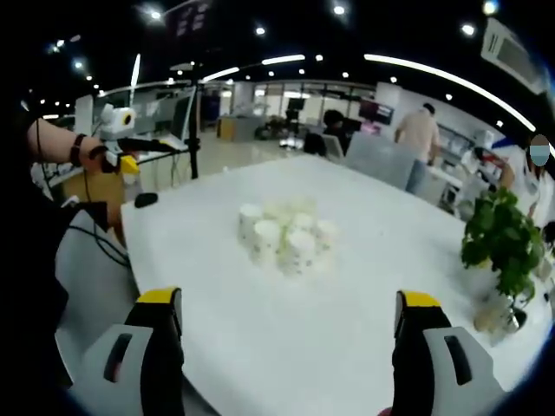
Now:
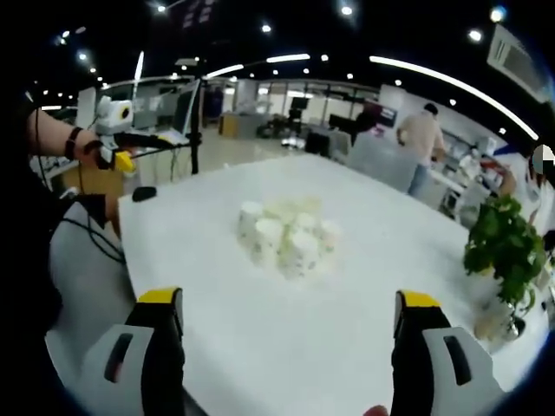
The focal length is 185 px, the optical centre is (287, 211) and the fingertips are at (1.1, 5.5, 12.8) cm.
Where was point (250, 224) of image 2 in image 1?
[249, 226]
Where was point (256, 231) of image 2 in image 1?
[255, 233]
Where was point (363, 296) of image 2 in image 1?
[361, 293]
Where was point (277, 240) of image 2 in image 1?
[275, 241]
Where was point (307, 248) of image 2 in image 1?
[305, 247]
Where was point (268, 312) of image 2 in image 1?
[268, 309]
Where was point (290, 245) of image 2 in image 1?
[288, 245]
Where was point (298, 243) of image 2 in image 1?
[296, 242]
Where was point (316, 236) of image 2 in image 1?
[312, 234]
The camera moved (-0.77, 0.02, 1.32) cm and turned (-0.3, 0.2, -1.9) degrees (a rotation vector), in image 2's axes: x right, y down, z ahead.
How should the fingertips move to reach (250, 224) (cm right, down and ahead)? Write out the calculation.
Same point in image 1: (249, 226)
Lens distortion: small
Without the rotation = (249, 226) rotated by (0.3, -0.2, 1.9) degrees = (248, 224)
Parallax in x = 248 - 250 = -2 px, too small to triangulate
Depth ≈ 37.5 cm
Right of the camera = (x - centre x) · depth / focal length = (250 - 287) · 37.5 / 185 = -7.5 cm
Down from the camera = (y - centre y) · depth / focal length = (224 - 211) · 37.5 / 185 = 2.6 cm
Offset = (right, down, depth) - fingertips = (-7.5, 2.6, 37.5) - (1.1, 5.5, 12.8) = (-8.6, -2.9, 24.7) cm
Between the fingers? no
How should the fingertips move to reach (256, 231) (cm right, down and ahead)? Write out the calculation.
Same point in image 1: (255, 233)
Lens distortion: small
Without the rotation = (255, 233) rotated by (0.3, -0.2, 1.9) degrees = (254, 231)
Parallax in x = 254 - 256 = -2 px, too small to triangulate
Depth ≈ 33.1 cm
Right of the camera = (x - centre x) · depth / focal length = (256 - 287) · 33.1 / 185 = -5.5 cm
Down from the camera = (y - centre y) · depth / focal length = (231 - 211) · 33.1 / 185 = 3.6 cm
Offset = (right, down, depth) - fingertips = (-5.5, 3.6, 33.1) - (1.1, 5.5, 12.8) = (-6.6, -1.9, 20.3) cm
Between the fingers? no
